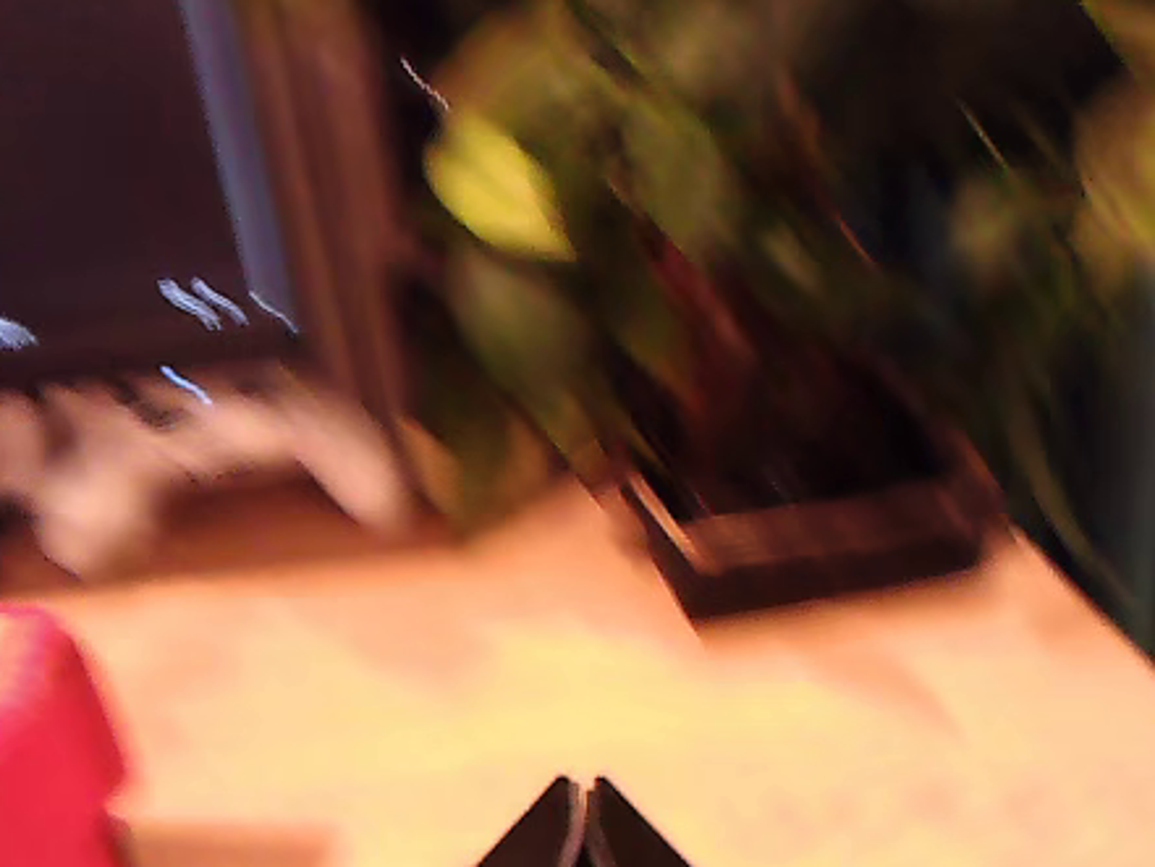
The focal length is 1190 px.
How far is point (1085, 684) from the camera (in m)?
0.397
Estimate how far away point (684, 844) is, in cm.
35.4
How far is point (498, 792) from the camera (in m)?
0.382
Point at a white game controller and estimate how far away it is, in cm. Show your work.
Pixel: (95, 504)
Edges: (33, 491), (382, 437)
Span in pixels = √((382 - 33)² + (491 - 437)²) = 353 px
True span ≈ 16.1 cm
Depth = focal length × true span / span in pixels = 1190 × 16.1 / 353 = 54.3 cm
